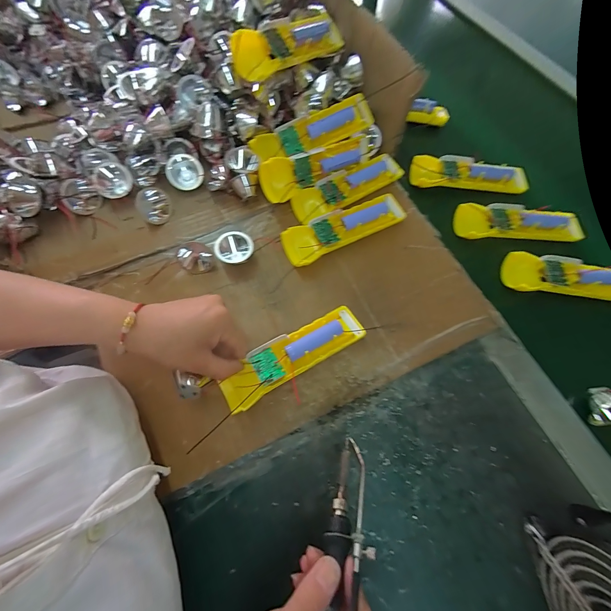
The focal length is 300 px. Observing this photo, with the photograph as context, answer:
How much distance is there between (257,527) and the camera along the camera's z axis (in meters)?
0.28

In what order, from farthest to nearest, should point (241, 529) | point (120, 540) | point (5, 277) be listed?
point (241, 529), point (5, 277), point (120, 540)

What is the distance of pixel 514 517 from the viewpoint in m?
0.27

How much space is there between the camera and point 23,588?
0.14 metres

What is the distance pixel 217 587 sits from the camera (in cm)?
26.1

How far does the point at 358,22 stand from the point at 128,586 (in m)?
0.55

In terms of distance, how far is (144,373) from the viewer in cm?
32.7

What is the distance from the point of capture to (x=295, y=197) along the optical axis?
14.97 inches

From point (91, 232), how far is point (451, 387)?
0.46 meters

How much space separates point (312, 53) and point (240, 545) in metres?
0.54

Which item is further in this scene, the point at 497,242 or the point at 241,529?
the point at 497,242

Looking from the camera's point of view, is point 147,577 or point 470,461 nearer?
point 147,577

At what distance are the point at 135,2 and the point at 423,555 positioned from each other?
71.7 cm

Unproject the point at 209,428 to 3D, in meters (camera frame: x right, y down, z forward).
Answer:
(-0.098, 0.125, 0.302)

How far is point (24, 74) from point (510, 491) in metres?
0.81

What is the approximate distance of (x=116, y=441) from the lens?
9.10 inches

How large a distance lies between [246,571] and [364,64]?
0.57 m

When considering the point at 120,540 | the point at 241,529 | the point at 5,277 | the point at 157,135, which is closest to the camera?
the point at 120,540

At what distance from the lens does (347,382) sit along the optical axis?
1.051 feet

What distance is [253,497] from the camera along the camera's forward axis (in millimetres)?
289

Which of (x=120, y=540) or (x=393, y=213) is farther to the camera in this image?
(x=393, y=213)

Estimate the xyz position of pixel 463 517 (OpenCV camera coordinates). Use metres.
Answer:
(0.146, 0.196, 0.275)

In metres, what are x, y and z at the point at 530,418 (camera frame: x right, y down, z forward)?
(0.229, 0.115, 0.302)
